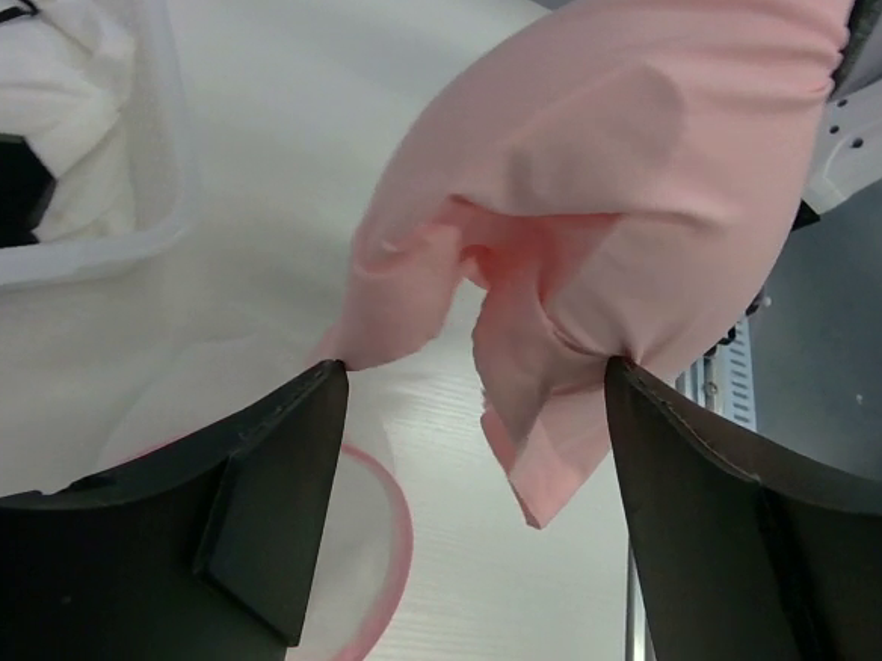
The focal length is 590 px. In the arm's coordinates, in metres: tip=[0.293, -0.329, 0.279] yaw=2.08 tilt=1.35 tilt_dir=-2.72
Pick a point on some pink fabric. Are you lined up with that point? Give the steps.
Pink fabric: at (607, 171)
Where the gripper would land if it went straight down: (330, 505)
Error right in the picture ≈ 0.009 m
Error up in the picture ≈ 0.027 m
Picture right, in the arm's axes = (cos(yaw), sin(yaw)) = (cos(2.08), sin(2.08)) = (-0.487, 0.873)
Picture up, in the arm's axes = (-sin(yaw), cos(yaw)) = (-0.873, -0.487)
Move = error right × picture right + error up × picture up = 0.009 × (-0.487, 0.873) + 0.027 × (-0.873, -0.487) = (-0.028, -0.005) m
Target = tip + move = (0.293, -0.329) + (-0.028, -0.005) = (0.265, -0.334) m
Length of the move = √((-0.028)² + (-0.005)²) = 0.028 m
Lined up (within 0.02 m)? 0.028 ≥ 0.02, so no
